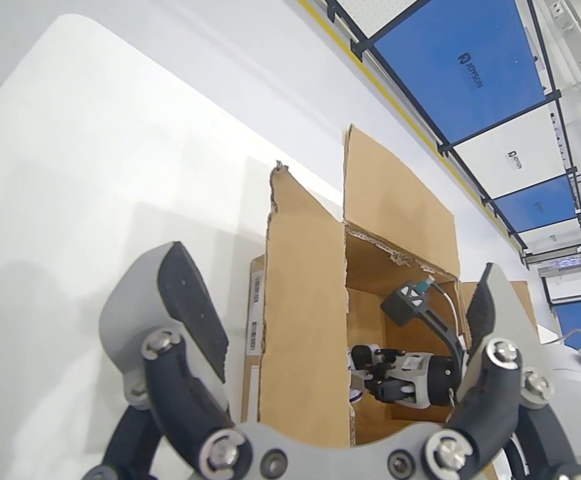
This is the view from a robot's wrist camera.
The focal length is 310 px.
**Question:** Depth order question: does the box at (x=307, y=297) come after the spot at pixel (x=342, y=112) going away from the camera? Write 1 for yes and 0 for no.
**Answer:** 0

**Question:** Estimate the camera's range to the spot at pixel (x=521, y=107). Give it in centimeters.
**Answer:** 243.8 centimeters.

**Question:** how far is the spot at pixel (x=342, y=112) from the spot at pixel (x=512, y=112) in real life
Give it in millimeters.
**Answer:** 1808 millimeters.

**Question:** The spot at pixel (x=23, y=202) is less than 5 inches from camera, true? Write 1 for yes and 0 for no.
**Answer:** 0

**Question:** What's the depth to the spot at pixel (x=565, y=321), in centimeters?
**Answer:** 477.9 centimeters.

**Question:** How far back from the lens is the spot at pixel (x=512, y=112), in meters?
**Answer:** 2.486 meters.

